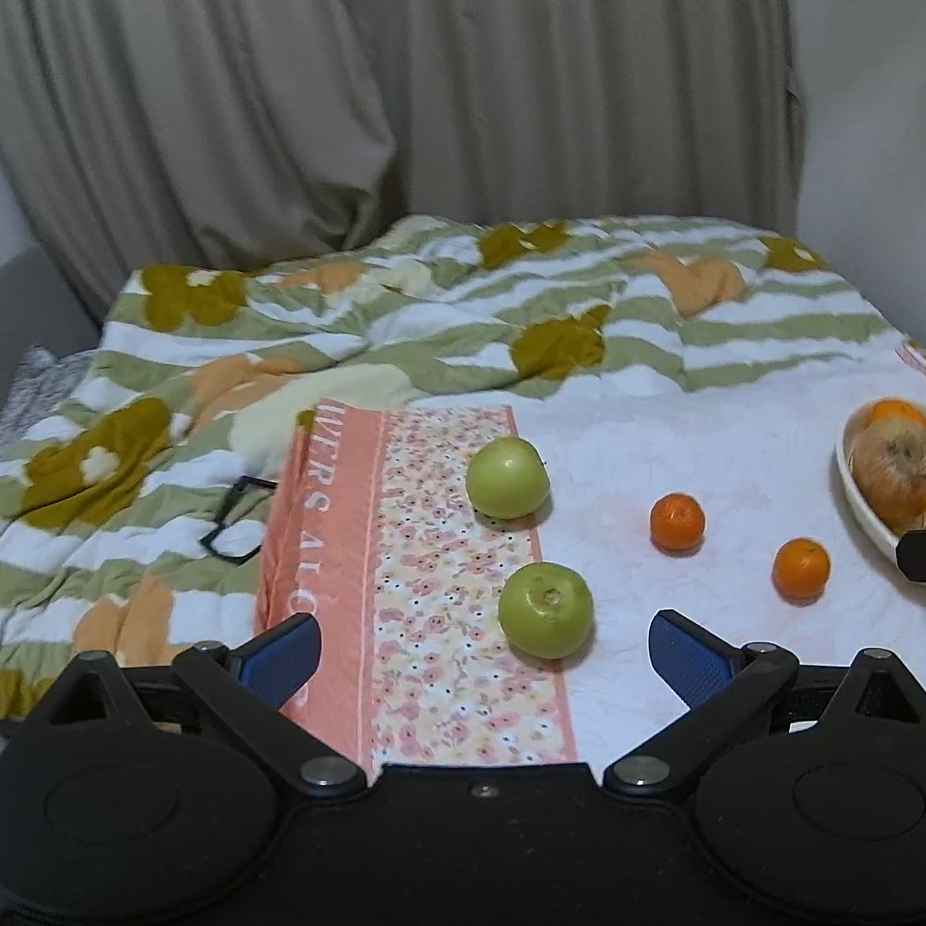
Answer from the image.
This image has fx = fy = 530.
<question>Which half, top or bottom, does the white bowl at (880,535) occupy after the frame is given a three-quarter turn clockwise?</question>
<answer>top</answer>
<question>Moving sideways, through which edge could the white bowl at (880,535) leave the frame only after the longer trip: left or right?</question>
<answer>left</answer>
